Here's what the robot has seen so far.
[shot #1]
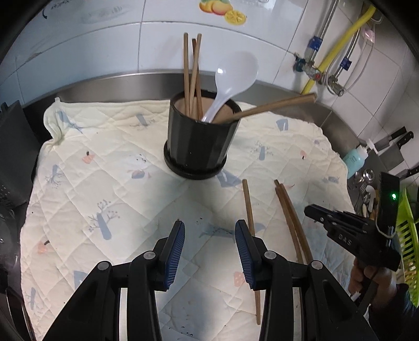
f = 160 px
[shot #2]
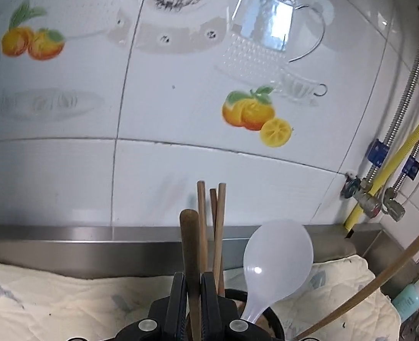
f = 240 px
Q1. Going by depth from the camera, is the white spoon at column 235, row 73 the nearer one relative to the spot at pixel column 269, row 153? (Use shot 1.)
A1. yes

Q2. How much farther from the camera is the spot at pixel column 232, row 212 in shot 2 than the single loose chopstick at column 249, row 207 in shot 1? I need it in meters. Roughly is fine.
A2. 0.06 metres

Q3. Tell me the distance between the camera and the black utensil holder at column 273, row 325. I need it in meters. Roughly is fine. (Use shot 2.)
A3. approx. 0.20 metres

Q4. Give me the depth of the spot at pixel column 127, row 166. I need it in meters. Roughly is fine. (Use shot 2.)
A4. approx. 0.24 metres

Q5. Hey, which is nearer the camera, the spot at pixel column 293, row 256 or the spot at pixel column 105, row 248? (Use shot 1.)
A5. the spot at pixel column 105, row 248

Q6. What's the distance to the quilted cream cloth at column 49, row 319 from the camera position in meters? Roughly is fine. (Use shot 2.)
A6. approx. 0.21 metres

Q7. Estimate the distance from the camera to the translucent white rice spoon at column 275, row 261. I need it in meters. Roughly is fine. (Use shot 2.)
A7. approx. 0.23 metres

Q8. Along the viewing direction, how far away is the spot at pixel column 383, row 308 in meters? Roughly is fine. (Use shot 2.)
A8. approx. 0.36 metres

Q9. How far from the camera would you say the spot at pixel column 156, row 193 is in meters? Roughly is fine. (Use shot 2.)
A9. approx. 0.26 metres

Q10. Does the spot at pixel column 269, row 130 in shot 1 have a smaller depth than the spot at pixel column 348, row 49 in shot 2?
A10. no

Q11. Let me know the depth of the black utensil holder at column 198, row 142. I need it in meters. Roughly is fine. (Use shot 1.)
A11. approx. 0.20 metres

